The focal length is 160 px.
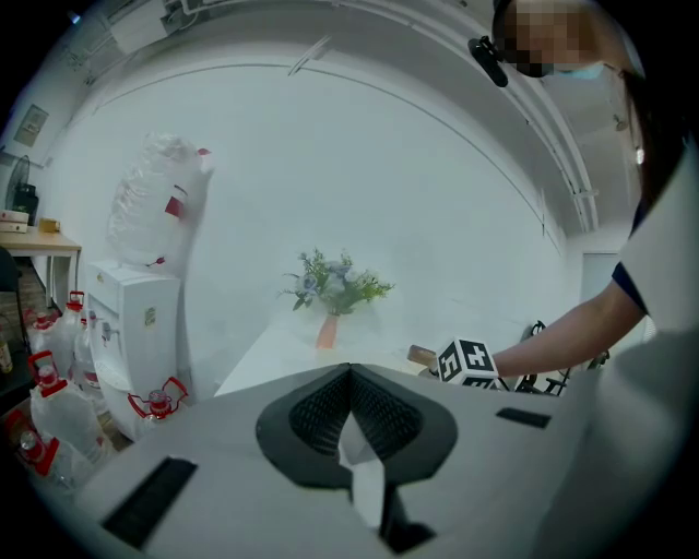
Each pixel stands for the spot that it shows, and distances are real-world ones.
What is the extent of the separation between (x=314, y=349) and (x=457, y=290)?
78.0cm

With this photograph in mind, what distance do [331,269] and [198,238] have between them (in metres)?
0.60

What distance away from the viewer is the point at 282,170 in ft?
1.97

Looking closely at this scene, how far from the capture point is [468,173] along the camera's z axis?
81.5 cm

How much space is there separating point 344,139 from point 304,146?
19.8 cm

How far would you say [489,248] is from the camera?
866mm

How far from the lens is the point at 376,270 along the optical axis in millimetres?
704

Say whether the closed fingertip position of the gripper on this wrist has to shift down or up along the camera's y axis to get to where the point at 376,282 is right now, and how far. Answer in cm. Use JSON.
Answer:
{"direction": "up", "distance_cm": 4.6}

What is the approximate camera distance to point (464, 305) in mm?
828

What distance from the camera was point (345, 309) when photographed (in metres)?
0.55

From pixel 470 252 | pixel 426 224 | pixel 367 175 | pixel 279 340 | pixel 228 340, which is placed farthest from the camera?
pixel 470 252

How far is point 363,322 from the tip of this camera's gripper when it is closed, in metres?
0.61

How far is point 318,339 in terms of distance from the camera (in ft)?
1.78

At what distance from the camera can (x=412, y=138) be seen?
2.373 feet

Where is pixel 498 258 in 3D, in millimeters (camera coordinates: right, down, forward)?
(1006, -146, 891)

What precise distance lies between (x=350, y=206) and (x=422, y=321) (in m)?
0.64

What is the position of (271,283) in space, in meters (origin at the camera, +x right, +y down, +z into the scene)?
(-0.310, 0.014, 0.615)

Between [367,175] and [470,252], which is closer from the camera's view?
[367,175]

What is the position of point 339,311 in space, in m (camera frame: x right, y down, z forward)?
(-0.036, 0.108, 0.547)

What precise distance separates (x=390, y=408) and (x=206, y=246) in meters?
0.80

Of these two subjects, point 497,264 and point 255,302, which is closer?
point 255,302

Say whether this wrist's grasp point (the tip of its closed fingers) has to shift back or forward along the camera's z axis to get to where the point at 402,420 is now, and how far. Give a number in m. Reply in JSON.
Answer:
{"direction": "back", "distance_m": 0.055}

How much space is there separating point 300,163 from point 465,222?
920 millimetres

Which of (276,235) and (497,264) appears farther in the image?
(497,264)

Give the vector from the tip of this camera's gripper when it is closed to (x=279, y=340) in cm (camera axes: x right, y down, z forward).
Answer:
(-25.0, 15.3, 41.0)

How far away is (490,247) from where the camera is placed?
868mm

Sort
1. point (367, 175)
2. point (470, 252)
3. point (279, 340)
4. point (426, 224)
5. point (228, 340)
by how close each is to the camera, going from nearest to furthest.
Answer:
point (279, 340)
point (228, 340)
point (367, 175)
point (426, 224)
point (470, 252)
